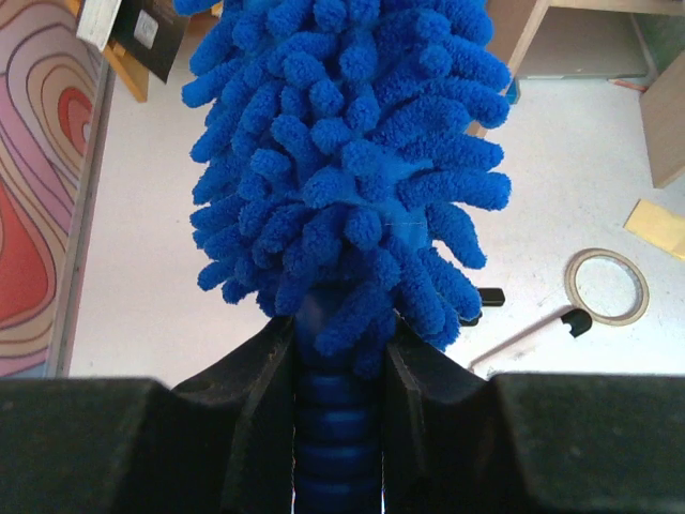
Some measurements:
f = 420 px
Seen from the camera, pixel x=489, y=87 lies at a depth of 11 centimeters.
Depth-wise, of pixel x=573, y=255 and the duster at x=343, y=161, the nearer is the duster at x=343, y=161.
Between the duster at x=343, y=161 and pixel x=549, y=165, the distance is 54 centimeters.
The straight-line distance between pixel x=316, y=150 and pixel x=583, y=56 is 68 centimeters.
